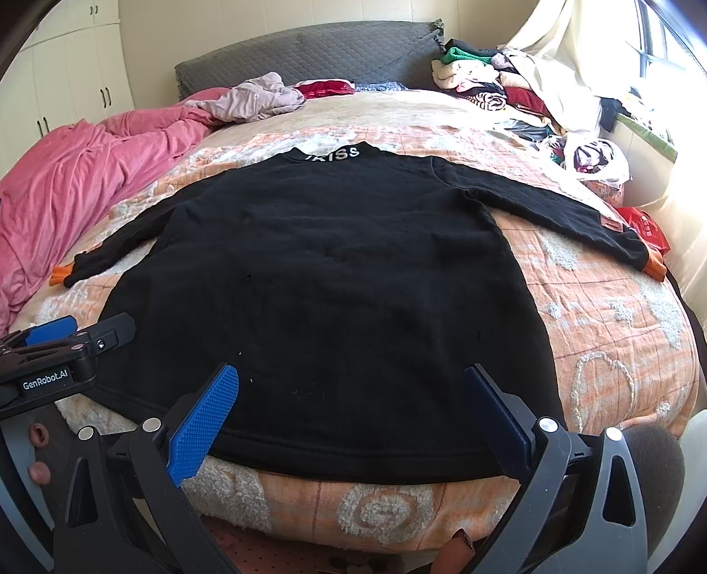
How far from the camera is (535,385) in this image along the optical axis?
0.143 metres

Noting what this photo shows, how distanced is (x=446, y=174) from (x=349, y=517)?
413 mm

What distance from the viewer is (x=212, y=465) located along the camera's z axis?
0.472 feet

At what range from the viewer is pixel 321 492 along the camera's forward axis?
5.43 inches

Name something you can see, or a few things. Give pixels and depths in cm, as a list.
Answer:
- grey headboard (309, 56): 148.5 cm

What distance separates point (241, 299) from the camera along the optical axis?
211 mm

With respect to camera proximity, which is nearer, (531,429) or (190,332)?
(531,429)

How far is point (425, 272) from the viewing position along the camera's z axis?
22.1cm

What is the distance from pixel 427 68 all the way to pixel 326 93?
84.1 cm

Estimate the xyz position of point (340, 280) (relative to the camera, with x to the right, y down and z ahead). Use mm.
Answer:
(-10, -5, 217)

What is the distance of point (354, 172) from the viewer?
1.280ft

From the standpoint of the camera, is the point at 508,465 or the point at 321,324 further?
the point at 321,324

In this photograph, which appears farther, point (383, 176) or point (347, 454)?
point (383, 176)

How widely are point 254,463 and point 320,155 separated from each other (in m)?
0.499

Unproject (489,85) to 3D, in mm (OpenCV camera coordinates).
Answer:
(822, -1217, 1165)

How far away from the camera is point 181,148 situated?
2.383 feet

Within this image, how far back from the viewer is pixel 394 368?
0.565ft

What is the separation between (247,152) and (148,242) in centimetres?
34.0
